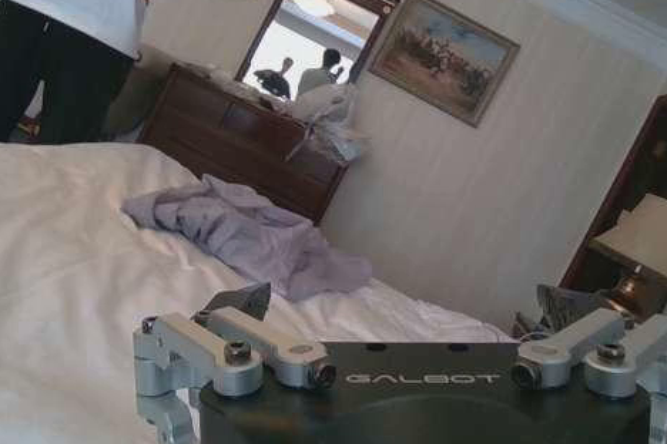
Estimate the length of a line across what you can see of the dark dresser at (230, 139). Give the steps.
Real size ~ 113.2 cm
Opposite edges: (156, 102), (334, 191)
Size in pixels = sqrt((334 - 156)**2 + (191 - 102)**2) = 199 px
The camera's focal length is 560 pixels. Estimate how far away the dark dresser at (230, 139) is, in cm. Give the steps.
Distance = focal length * real size / size in pixels = 560 * 113.2 / 199 = 318.6 cm
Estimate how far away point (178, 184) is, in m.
1.57
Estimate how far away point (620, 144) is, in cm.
360.6
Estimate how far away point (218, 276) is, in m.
1.02
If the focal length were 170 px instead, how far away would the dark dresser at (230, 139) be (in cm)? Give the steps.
Distance = focal length * real size / size in pixels = 170 * 113.2 / 199 = 96.7 cm
